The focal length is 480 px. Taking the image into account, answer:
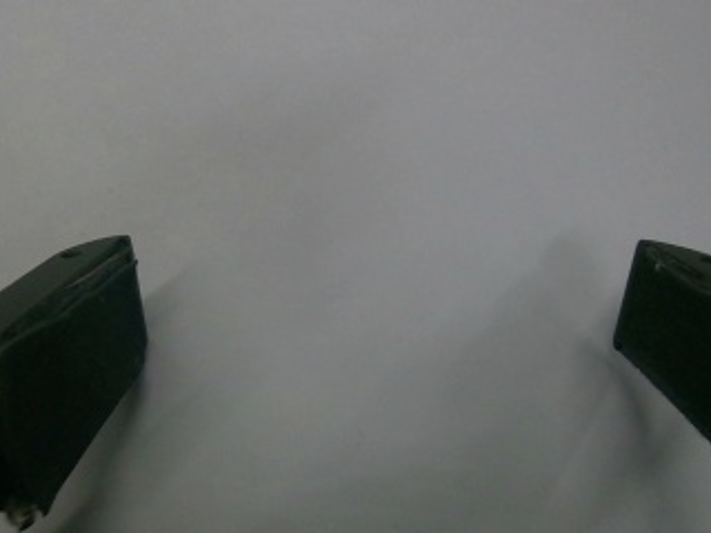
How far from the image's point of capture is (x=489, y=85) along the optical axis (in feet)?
0.502

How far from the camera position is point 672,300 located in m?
0.080

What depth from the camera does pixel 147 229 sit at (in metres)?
0.123

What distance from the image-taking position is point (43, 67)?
0.452 ft

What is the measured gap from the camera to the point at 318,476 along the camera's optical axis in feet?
0.351

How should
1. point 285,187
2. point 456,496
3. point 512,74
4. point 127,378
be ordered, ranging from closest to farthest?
point 127,378
point 456,496
point 285,187
point 512,74

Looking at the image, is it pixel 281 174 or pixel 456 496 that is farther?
pixel 281 174

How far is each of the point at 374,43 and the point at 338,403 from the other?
11.3 centimetres

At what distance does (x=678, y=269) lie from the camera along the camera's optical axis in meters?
0.079

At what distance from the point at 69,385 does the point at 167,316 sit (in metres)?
0.044

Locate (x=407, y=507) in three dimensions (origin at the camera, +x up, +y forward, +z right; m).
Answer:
(-0.054, 0.107, 0.012)

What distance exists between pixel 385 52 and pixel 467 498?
130 mm

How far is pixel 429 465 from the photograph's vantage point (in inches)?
4.32

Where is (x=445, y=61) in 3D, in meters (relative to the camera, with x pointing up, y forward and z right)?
(0.066, 0.155, 0.029)

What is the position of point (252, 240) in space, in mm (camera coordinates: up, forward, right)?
(7, 125, -27)

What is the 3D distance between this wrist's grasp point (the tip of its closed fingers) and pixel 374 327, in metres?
0.012

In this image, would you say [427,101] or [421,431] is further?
[427,101]

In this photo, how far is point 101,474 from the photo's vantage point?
104mm

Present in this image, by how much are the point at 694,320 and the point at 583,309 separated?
5.2 cm

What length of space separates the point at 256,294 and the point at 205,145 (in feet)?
0.152

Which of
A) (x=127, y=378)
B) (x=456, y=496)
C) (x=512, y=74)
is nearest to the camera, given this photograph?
(x=127, y=378)

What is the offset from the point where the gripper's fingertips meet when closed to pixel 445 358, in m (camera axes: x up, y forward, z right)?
(-0.016, 0.006, 0.013)

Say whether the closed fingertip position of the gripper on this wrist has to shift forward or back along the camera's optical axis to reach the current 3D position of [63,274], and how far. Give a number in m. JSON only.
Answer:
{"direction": "back", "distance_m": 0.037}

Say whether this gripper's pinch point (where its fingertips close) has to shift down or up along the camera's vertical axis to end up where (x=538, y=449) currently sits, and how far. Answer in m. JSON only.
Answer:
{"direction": "down", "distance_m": 0.037}

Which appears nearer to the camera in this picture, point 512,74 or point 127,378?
point 127,378

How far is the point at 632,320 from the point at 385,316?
0.054m

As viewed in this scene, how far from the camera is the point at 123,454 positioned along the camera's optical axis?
0.105 metres
